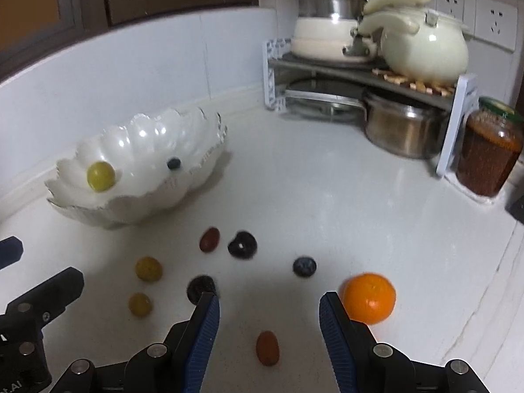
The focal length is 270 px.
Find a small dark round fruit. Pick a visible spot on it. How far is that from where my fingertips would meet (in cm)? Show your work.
Where the fingertips would meet: pixel (271, 300), depth ~ 12.9 cm
Small dark round fruit: pixel (244, 245), depth ~ 26.1 cm
Ahead = object depth - fingertip depth = 26.1 - 12.9 = 13.2 cm
Right of the fingertips ~ -2.5 cm
Down from the fingertips ~ -1.7 cm
Straight-line distance = sqrt(ahead**2 + right**2 + down**2) = sqrt(13.2**2 + (-2.5)**2 + (-1.7)**2) = 13.5 cm
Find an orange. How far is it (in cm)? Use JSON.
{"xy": [369, 293], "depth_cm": 19.7}
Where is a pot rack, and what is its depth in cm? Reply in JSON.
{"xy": [276, 59], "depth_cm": 47.6}
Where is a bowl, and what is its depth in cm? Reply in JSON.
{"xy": [139, 148], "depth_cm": 43.6}
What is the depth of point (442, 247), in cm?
26.7
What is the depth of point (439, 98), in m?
0.30
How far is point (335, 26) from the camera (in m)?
0.36
